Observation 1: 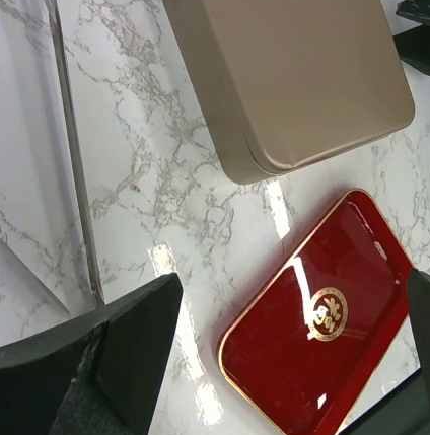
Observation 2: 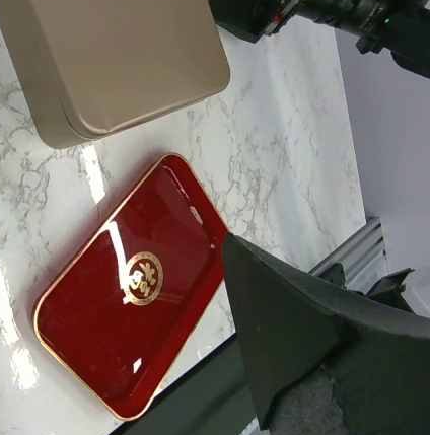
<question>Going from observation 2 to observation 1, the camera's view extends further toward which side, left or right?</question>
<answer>left</answer>
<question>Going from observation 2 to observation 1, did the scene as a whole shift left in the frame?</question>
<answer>no</answer>
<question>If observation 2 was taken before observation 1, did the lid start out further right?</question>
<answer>no</answer>
